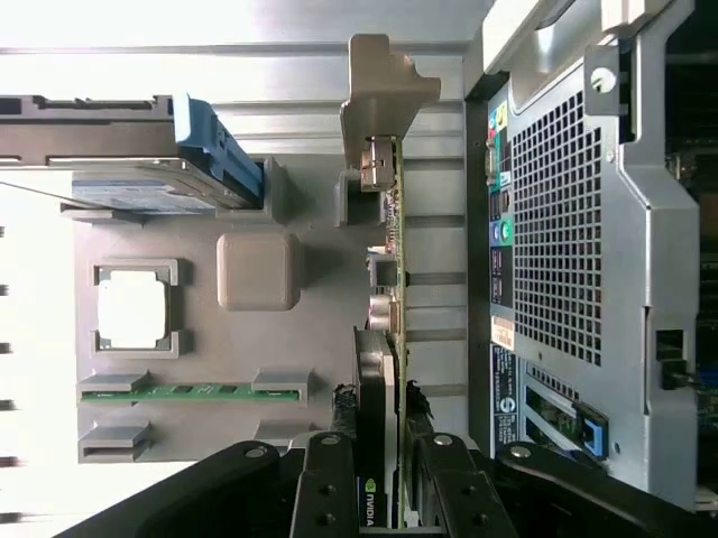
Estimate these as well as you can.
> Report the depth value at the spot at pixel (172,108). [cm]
The depth of the spot at pixel (172,108) is 14.8 centimeters.
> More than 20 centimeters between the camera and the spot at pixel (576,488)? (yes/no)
no
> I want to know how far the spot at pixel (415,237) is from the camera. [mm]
The z-distance from the camera to the spot at pixel (415,237) is 308 millimeters.
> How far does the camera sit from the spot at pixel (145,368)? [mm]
The spot at pixel (145,368) has a depth from the camera of 298 millimeters.
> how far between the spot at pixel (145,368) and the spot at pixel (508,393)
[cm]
Straight-line distance, the spot at pixel (145,368) to the spot at pixel (508,393): 24.6 centimeters.
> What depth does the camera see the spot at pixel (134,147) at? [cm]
Measured from the camera, the spot at pixel (134,147) is 14.8 centimeters away.
